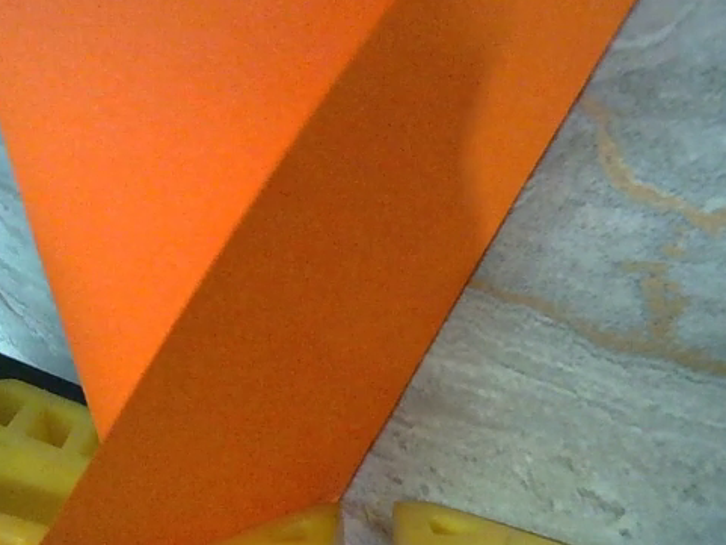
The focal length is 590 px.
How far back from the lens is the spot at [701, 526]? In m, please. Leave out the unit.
0.062
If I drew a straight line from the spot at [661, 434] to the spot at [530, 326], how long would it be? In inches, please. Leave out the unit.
0.7
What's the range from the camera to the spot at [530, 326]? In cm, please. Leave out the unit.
7.0
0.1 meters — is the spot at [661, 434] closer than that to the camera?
yes
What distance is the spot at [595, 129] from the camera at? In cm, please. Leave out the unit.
6.1
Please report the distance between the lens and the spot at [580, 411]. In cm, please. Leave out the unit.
6.8
